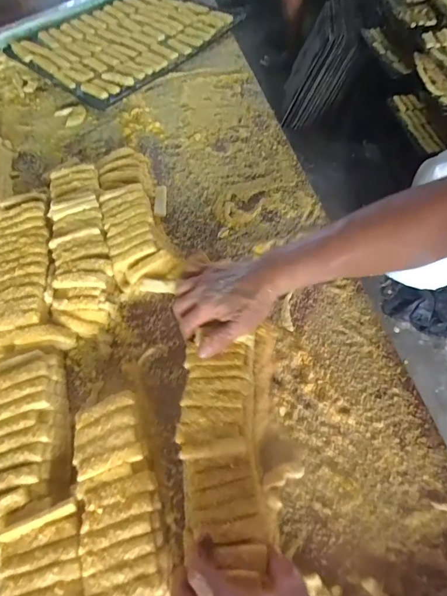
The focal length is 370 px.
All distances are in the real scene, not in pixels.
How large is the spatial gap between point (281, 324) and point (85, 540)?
31.7 centimetres

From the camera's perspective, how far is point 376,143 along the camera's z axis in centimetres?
166.6

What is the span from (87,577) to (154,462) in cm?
11.5

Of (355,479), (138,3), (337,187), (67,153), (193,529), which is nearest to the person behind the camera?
(193,529)

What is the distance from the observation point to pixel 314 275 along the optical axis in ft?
1.355

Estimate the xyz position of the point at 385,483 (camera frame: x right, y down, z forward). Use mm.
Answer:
(174, 199, 378)

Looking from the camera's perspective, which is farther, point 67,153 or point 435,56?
point 435,56

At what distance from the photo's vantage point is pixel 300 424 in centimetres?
41.6

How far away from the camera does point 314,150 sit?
1.814m

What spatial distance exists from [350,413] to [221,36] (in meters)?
0.875

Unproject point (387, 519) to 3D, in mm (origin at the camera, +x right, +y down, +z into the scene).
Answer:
(168, 228, 361)

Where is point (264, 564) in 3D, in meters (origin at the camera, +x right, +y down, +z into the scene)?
(0.037, 0.236, 0.315)

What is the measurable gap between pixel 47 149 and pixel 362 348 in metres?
0.662

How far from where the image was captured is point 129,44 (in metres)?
0.872

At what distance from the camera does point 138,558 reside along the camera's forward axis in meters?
0.328

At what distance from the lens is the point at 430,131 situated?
1.264 meters

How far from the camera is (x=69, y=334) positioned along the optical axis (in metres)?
0.480

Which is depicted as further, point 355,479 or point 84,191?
point 84,191

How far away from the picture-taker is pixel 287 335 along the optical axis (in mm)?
477

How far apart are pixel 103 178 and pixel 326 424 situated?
1.666 ft

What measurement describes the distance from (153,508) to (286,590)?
143 millimetres

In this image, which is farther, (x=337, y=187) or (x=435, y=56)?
(x=337, y=187)

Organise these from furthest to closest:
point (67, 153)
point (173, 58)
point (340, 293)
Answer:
point (173, 58) → point (67, 153) → point (340, 293)
